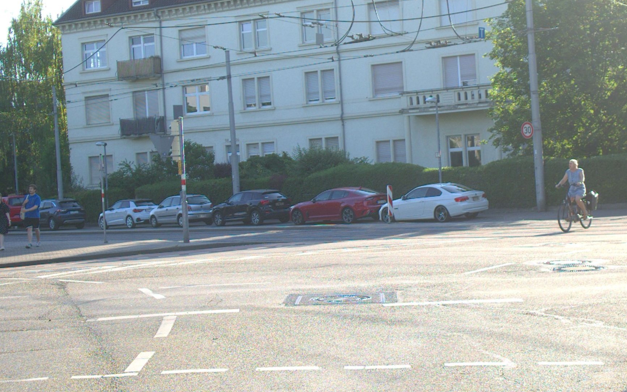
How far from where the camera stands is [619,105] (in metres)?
48.3

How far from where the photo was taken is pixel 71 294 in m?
16.3

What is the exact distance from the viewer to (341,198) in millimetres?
49697

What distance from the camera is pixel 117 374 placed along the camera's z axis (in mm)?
9564

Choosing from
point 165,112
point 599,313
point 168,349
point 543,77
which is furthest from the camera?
point 165,112

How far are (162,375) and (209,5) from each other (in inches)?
2704

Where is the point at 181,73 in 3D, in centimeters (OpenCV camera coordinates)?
(-833, -765, 7786)

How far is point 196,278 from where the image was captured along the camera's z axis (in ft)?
58.7

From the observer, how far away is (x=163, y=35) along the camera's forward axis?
78735 mm

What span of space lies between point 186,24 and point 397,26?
14655mm

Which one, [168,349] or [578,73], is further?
[578,73]

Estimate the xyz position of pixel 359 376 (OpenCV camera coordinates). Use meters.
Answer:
(0.33, 1.30, 8.97)

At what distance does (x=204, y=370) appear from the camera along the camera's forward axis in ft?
31.3

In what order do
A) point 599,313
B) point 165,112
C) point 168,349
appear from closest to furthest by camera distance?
point 168,349
point 599,313
point 165,112

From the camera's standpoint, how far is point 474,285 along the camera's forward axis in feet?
50.1

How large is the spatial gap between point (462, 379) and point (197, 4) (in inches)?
2733

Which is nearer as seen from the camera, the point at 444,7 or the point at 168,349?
the point at 168,349

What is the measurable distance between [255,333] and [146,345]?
108 cm

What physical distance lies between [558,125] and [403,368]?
40124mm

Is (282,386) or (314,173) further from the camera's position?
(314,173)

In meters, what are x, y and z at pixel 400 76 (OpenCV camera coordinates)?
(4.94, -6.73, 70.39)

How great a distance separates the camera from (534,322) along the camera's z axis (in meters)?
11.8

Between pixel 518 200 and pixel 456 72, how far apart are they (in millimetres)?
23084
